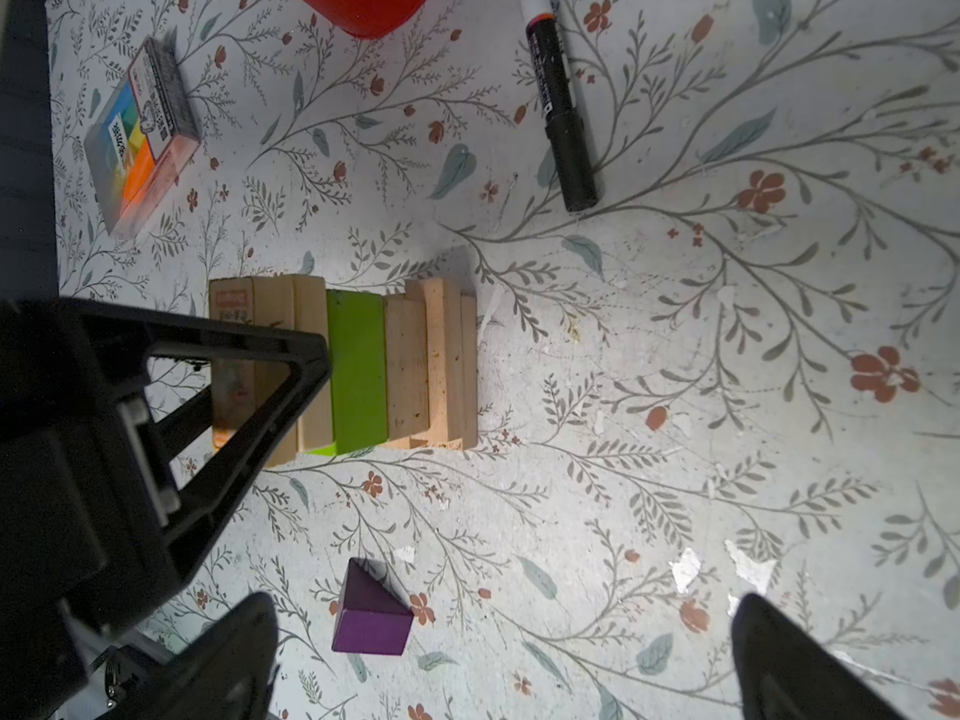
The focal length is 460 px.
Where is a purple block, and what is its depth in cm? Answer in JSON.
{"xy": [372, 626], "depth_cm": 26.5}
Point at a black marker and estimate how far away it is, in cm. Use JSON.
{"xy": [562, 119], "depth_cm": 20.2}
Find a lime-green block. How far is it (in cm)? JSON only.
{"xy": [359, 388], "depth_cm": 18.4}
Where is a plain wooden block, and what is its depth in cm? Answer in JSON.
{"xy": [436, 292], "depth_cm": 22.2}
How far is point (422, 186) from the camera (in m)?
0.259
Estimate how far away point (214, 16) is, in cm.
35.2
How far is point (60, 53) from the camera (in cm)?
49.4
